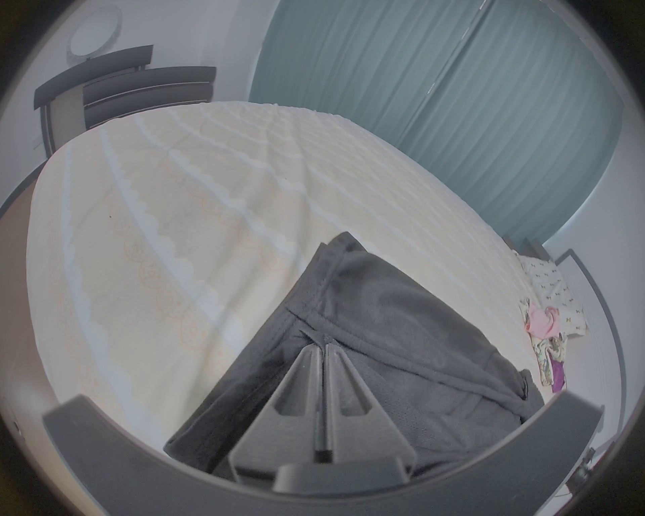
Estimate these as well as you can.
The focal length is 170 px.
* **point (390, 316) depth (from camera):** 0.13m
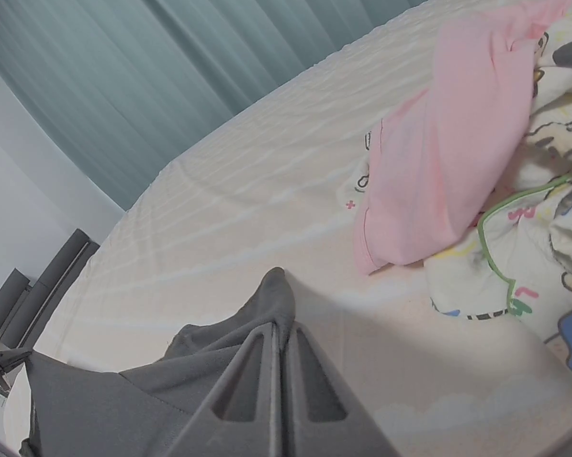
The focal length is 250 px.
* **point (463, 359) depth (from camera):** 0.10m
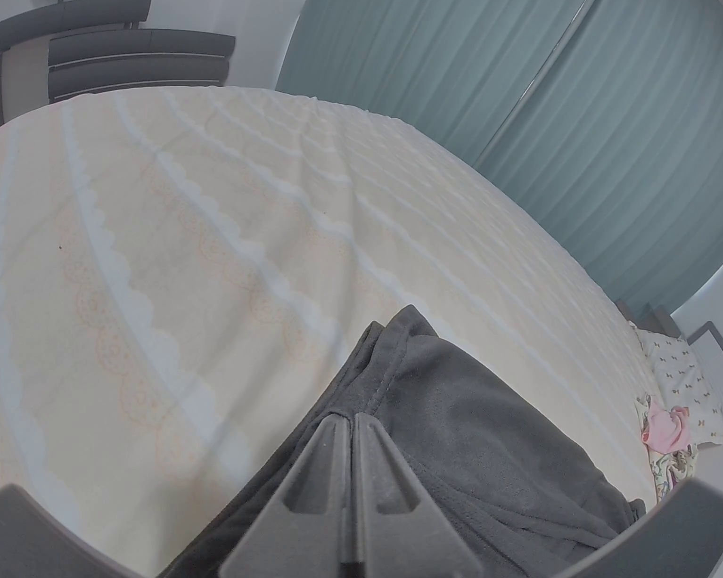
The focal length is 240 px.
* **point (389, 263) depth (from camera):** 0.21m
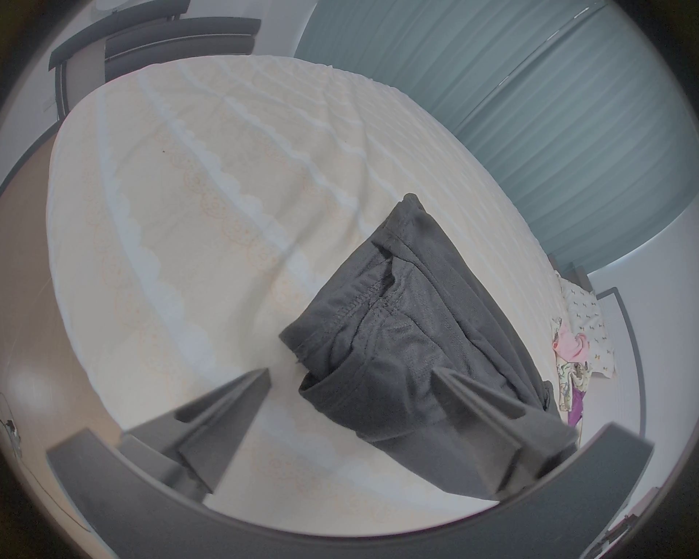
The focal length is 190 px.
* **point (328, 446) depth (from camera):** 0.08m
